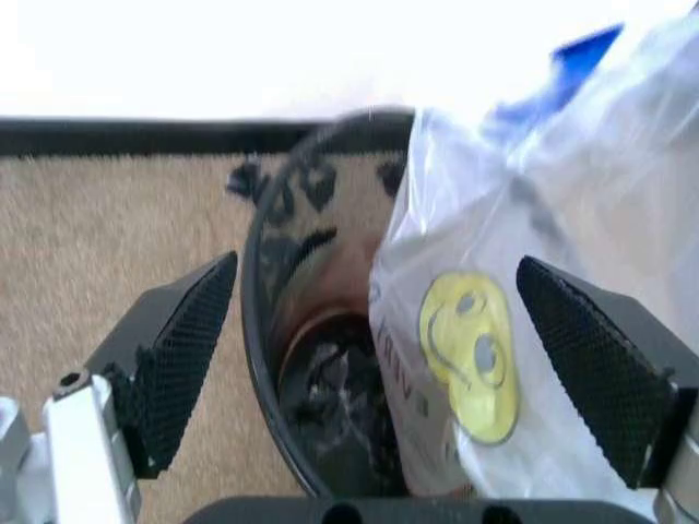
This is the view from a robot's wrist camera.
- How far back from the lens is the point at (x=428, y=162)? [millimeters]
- around 271 millimetres
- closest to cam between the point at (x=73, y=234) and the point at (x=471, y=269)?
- the point at (x=471, y=269)
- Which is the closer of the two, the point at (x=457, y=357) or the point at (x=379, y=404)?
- the point at (x=457, y=357)
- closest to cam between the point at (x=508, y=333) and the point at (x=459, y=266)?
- the point at (x=508, y=333)
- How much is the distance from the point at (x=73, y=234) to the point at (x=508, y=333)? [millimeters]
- around 516 millimetres
